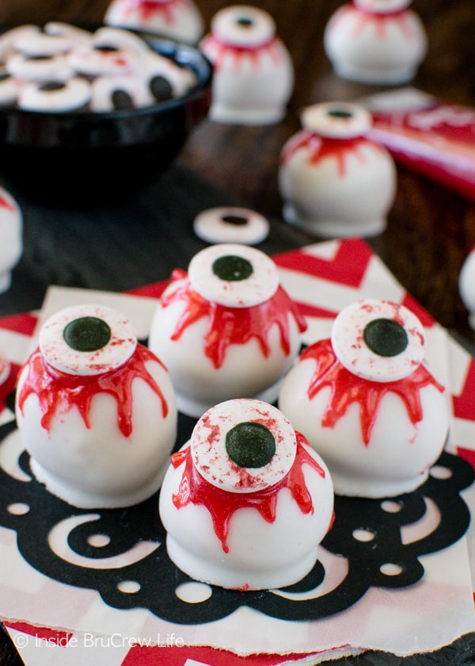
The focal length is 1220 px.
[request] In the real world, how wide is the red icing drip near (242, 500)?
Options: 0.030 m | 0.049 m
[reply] 0.030 m
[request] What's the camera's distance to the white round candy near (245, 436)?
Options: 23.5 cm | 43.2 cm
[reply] 23.5 cm
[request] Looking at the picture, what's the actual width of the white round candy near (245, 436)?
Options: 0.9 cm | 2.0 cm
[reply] 2.0 cm
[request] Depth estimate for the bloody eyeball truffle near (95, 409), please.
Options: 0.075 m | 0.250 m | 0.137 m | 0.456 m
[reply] 0.250 m
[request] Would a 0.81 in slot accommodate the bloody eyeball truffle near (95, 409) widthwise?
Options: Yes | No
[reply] No
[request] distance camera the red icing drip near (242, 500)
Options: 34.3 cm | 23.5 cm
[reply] 23.5 cm
